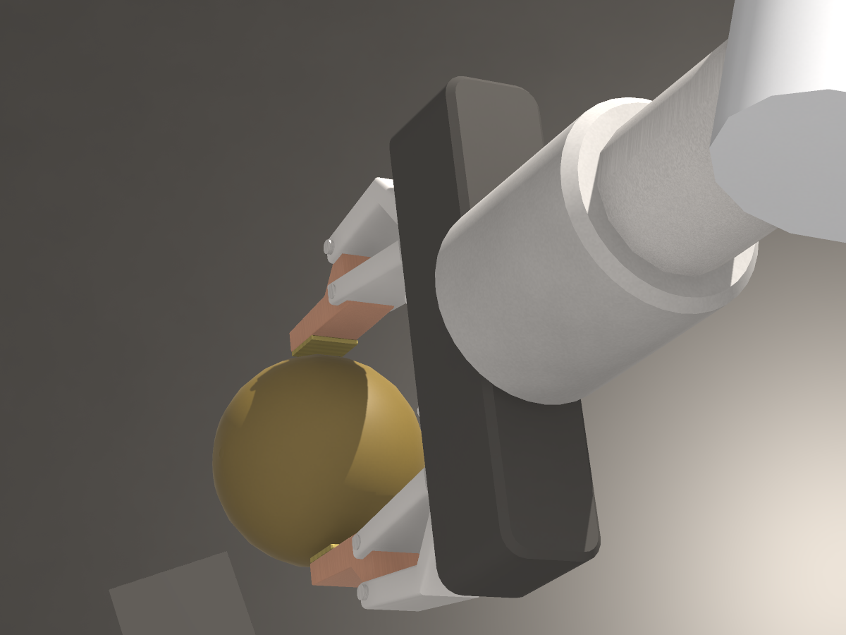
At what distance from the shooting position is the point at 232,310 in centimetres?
195.4

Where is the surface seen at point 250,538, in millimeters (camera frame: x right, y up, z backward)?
(-53, -68, -669)

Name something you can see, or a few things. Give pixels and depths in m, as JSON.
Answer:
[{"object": "ball", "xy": [313, 454], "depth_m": 0.648}]

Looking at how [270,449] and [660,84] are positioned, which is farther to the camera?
[660,84]

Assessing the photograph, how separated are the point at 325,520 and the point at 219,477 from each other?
38mm

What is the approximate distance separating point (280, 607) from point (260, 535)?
1.158m

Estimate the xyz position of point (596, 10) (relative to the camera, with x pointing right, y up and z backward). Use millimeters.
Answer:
(170, 301, -2127)

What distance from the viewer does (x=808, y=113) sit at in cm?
44.6

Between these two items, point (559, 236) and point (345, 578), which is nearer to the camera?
point (559, 236)

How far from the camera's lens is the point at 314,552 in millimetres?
661

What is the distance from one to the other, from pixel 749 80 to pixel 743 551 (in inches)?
55.56

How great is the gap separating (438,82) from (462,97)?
4.893 feet

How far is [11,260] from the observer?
198.3 cm

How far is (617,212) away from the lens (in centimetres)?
51.4

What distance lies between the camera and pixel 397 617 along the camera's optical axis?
1800 millimetres

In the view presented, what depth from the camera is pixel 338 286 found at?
65.7 centimetres

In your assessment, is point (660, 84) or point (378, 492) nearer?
point (378, 492)

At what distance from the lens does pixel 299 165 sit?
2035mm
